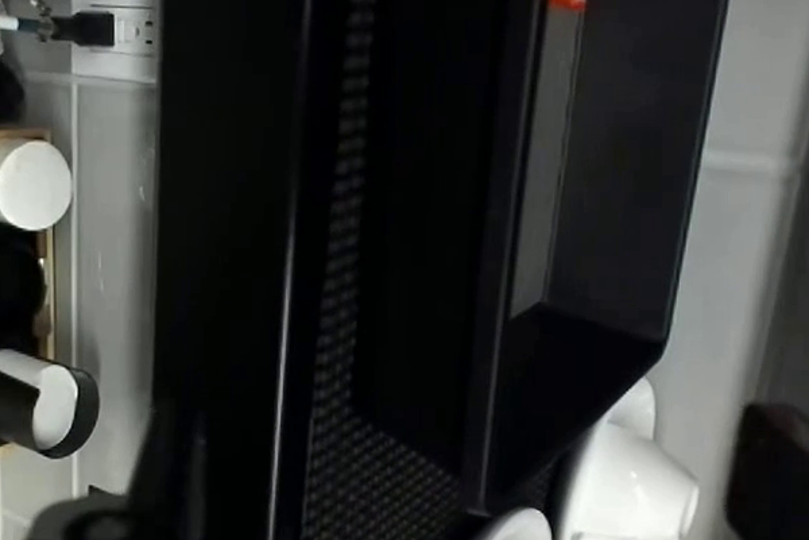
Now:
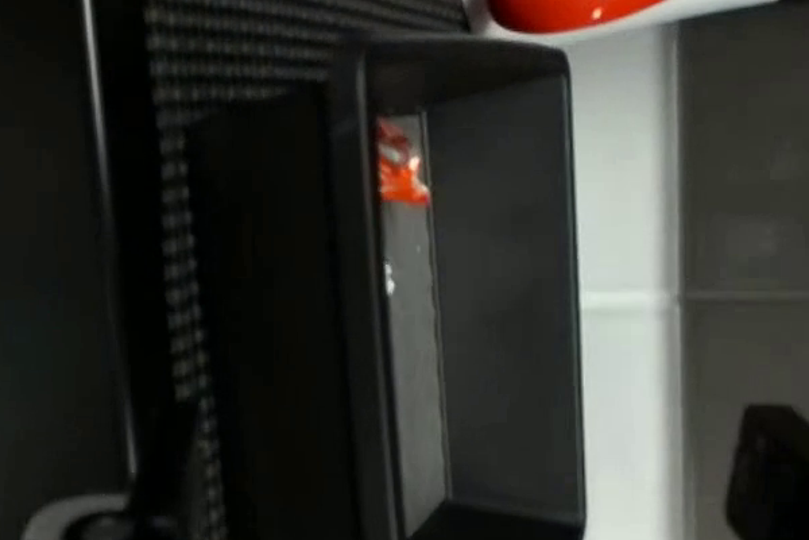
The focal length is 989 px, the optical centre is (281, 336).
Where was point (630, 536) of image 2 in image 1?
[704, 389]
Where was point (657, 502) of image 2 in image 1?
[737, 361]
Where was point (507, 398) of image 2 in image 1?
[617, 220]
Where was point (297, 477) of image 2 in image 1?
[430, 213]
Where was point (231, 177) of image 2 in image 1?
out of view
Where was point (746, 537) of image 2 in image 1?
on the gripper
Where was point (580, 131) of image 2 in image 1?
out of view
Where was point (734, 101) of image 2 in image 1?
out of view
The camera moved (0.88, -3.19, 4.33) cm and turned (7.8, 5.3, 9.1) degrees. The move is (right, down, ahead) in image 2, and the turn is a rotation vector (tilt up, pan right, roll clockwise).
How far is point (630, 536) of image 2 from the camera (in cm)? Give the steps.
In image 1: (704, 389)
Lens distortion: small
With the camera's turn undone = (704, 389) rotated by (-7.8, -5.3, -9.1) degrees = (618, 462)
Shift in y = 462 - 536 = -74 px
Pixels from centre = 462 - 336 = 126 px
Depth = (focal length * move down - pixels from centre * move ahead) / shift = (989 * (-3.19) - 126 * 4.33) / (-74) = (-3154.91 - 545.58) / (-74) = -3700.49 / (-74) = 50.0 cm
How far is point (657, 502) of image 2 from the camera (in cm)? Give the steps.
In image 1: (737, 361)
Lens distortion: small
With the camera's turn undone = (737, 361) rotated by (-7.8, -5.3, -9.1) degrees = (642, 429)
Shift in y = 429 - 502 = -73 px
Pixels from centre = 429 - 336 = 93 px
Depth = (focal length * move down - pixels from centre * move ahead) / shift = (989 * (-3.19) - 93 * 4.33) / (-73) = (-3154.91 - 402.69) / (-73) = -3557.6 / (-73) = 48.7 cm
